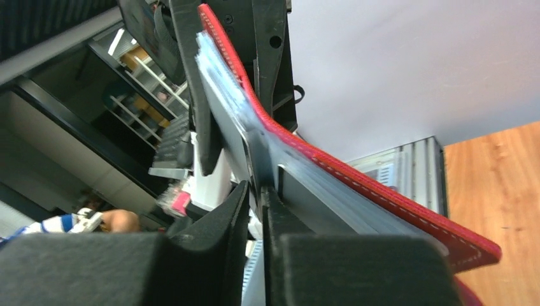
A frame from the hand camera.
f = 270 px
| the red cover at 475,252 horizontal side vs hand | right |
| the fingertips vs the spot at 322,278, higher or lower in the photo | higher |
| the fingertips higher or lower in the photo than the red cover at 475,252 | higher |
